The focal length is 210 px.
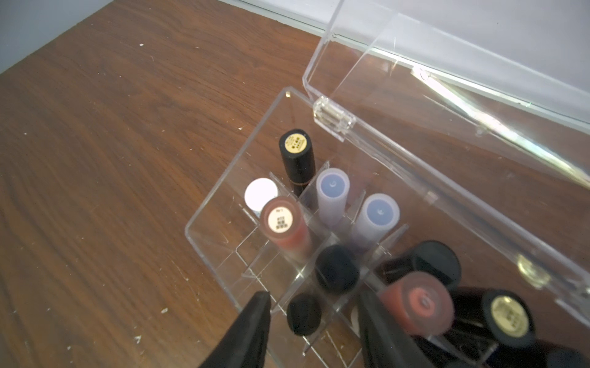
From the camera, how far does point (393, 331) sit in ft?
0.22

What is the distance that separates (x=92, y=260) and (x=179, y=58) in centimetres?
27.0

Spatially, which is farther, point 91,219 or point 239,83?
point 239,83

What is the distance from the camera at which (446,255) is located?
0.10 m

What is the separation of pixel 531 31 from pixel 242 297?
0.35 meters

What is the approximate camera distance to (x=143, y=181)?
22.2cm

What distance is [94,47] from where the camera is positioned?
0.33 m

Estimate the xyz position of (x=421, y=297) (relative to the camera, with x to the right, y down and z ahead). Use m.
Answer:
(0.047, 0.042, 0.082)

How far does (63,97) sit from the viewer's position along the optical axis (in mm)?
285

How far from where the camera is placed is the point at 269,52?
0.30 meters

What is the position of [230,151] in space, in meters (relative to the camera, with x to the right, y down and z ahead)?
(-0.084, -0.035, 0.232)

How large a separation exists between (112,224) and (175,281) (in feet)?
0.30

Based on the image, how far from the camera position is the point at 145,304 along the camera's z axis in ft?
0.56

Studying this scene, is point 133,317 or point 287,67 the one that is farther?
point 287,67

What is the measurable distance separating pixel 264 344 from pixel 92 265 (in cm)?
20.5

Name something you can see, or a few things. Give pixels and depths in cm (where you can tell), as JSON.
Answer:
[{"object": "organizer", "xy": [220, 204], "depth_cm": 20.4}, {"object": "black lipstick", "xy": [303, 313]}]

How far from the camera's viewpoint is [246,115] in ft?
0.83

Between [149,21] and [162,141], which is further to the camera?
[149,21]
